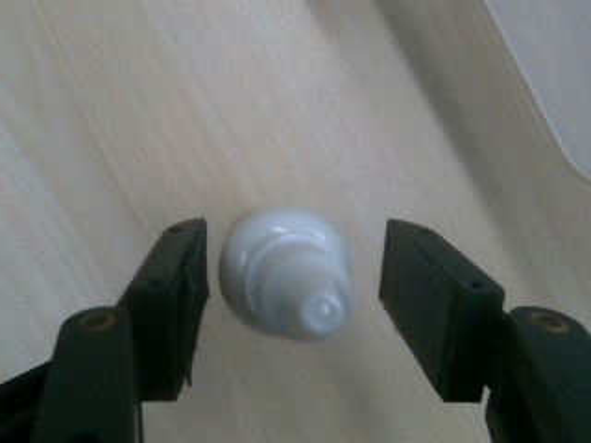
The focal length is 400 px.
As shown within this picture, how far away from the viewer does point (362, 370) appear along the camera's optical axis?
0.490 ft

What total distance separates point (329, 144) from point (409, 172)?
31mm

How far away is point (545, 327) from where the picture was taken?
0.069 meters

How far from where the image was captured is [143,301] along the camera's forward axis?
68 mm

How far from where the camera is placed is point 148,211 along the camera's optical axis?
134 mm

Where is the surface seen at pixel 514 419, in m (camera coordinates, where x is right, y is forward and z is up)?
(0.034, 0.067, -0.032)

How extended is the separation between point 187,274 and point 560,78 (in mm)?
156

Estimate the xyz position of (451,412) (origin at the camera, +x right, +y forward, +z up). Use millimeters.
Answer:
(58, 156, -72)

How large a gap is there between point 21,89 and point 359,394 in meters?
0.159

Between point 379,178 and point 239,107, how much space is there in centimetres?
5.6

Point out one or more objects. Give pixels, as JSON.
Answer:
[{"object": "white bottle", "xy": [287, 272]}]

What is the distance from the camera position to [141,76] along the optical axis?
5.18 inches

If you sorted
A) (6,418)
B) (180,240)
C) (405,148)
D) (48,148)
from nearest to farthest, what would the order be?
(6,418)
(180,240)
(48,148)
(405,148)

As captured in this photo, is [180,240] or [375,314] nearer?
[180,240]

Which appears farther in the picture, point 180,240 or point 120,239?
point 120,239

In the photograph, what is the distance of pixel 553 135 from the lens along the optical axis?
0.158 metres

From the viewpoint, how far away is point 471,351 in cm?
7.6

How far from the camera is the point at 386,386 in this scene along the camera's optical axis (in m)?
0.151
